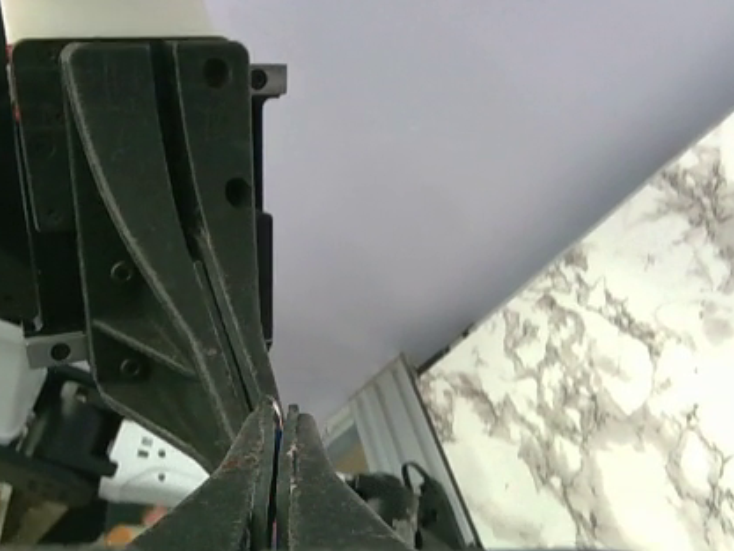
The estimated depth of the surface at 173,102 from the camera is 18.4 centimeters.
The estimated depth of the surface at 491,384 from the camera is 73.5 centimeters.
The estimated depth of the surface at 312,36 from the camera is 64.1 centimeters.
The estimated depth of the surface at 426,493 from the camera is 69.9 centimeters.
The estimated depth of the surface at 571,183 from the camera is 77.9 centimeters.
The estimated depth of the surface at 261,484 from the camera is 9.8 centimeters.
